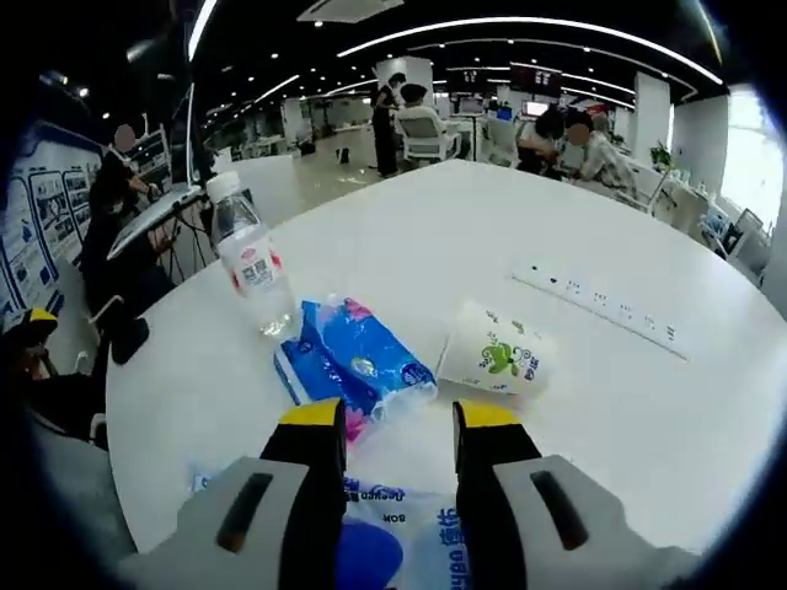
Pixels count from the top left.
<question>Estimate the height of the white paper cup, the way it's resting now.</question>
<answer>6.7 cm</answer>
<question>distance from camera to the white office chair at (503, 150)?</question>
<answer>205.5 cm</answer>
